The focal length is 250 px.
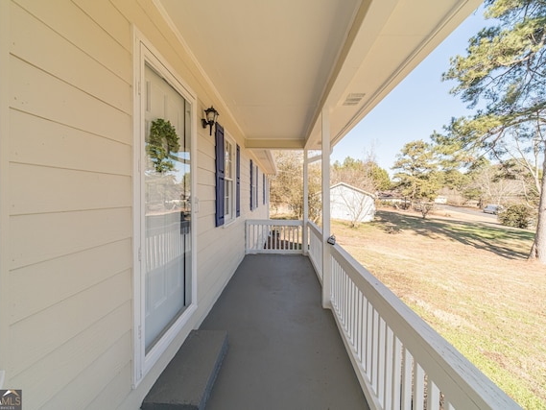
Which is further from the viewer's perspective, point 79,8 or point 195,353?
point 195,353

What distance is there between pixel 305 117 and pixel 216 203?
212 centimetres

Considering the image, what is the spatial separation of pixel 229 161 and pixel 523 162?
12.0 feet

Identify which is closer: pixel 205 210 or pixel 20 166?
pixel 20 166

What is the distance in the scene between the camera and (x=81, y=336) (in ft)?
3.52

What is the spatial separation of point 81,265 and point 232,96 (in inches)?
113

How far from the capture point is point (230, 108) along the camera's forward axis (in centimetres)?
381

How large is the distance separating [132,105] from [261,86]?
1.89m

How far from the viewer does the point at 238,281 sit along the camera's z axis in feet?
13.7

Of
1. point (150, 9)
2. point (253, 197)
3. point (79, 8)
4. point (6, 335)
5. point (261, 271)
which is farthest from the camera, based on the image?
point (253, 197)

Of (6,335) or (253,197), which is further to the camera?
(253,197)

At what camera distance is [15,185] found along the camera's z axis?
2.65ft

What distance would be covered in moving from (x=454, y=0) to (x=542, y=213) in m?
1.56

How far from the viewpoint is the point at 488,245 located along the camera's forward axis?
10.4 ft

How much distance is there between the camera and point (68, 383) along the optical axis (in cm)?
101

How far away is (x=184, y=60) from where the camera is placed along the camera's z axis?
7.26 feet

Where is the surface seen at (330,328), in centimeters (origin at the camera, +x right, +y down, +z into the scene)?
(63, 137, 274)

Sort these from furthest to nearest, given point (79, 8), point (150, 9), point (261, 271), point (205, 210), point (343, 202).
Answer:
point (343, 202) > point (261, 271) > point (205, 210) > point (150, 9) > point (79, 8)

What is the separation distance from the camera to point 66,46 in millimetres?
1005

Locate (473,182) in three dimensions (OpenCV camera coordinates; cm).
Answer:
(236, -26, 295)

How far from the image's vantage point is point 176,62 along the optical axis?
80.6 inches

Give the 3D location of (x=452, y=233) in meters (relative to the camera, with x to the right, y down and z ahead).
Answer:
(3.49, 0.56, 4.88)

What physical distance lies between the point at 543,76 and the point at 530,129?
0.32 meters
